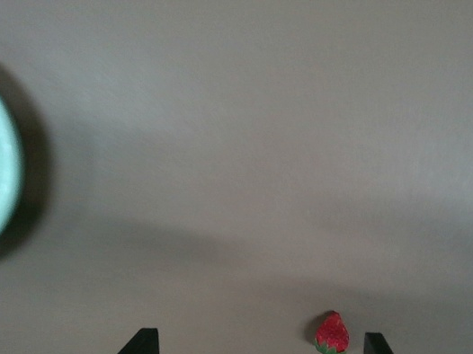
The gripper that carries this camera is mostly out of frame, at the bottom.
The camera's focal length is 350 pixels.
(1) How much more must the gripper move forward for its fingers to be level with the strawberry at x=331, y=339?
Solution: approximately 12.6 centimetres
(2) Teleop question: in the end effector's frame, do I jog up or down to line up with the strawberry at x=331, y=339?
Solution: down
